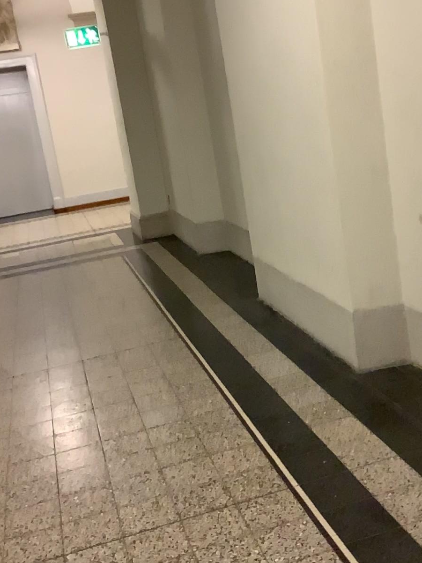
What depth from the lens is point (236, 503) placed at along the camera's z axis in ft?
8.77

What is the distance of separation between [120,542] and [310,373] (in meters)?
1.44

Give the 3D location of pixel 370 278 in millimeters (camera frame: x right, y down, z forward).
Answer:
(767, -15, 3591)

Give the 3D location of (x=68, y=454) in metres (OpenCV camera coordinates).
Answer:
(-0.61, 0.73, 3.28)

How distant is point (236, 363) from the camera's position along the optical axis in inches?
158

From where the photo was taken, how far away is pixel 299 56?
3561 mm

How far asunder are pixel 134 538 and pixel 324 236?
175cm

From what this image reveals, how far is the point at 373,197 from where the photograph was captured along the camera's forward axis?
3502 mm

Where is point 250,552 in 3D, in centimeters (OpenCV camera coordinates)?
(12, 84, 239)

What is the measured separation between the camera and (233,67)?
4.73m

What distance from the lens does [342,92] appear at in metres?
3.35

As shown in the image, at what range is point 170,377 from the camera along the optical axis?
3.97 metres

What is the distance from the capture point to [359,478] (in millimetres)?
2692

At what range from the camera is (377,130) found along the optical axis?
11.4 ft

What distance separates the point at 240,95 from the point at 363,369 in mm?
2018
